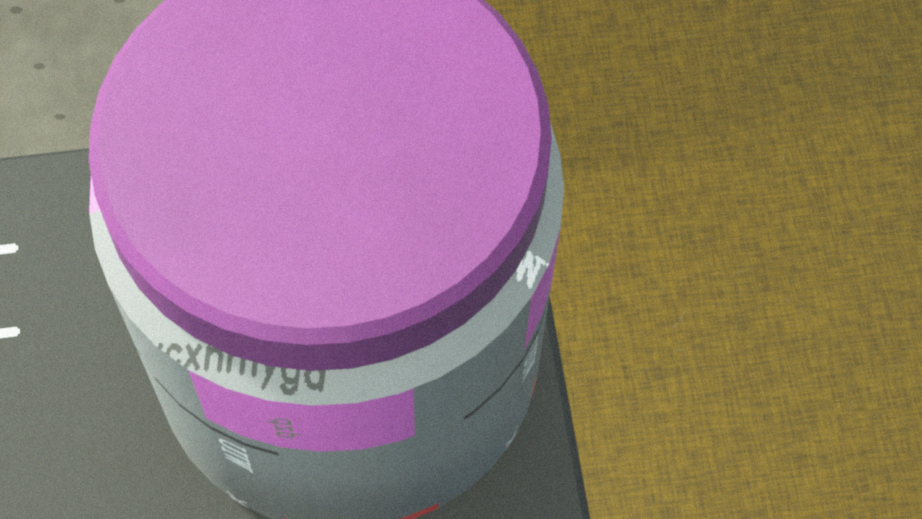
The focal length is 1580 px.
Input: Depth-wise, which is further back, the spot at (823, 421) or the spot at (511, 300)?
Output: The spot at (823, 421).
Input: The spot at (614, 93) nearer to the lens than the jar @ (330, 242)? Write 1 for yes and 0 for no.
Output: 0
Input: Checking: how far is the spot at (511, 300) from the jar @ (330, 242)?
Output: About 3.5 cm.
